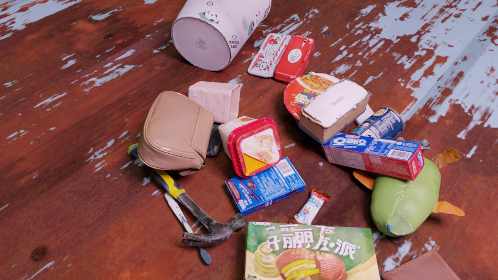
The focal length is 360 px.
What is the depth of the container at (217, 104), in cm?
88.7
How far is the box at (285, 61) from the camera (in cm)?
106.0
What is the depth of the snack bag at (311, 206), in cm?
74.9
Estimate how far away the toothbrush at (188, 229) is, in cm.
72.7
